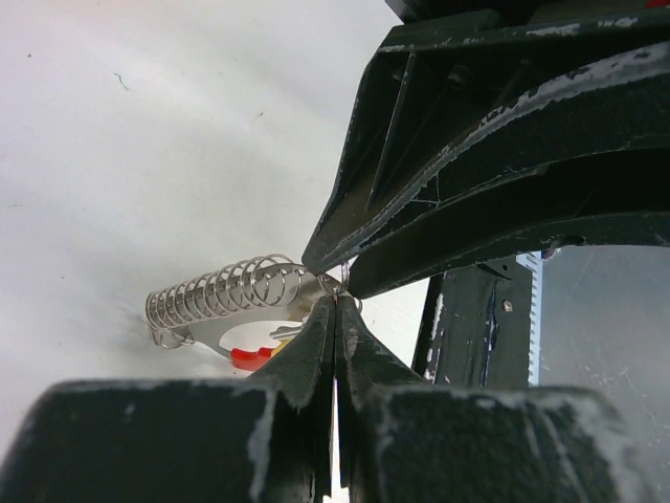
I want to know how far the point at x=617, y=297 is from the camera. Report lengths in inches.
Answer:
20.0
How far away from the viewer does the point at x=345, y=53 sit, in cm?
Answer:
45.3
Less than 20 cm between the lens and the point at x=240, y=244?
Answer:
No.
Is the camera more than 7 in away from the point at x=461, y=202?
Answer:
No.
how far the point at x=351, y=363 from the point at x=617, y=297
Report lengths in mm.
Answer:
546
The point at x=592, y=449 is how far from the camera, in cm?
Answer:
3.0
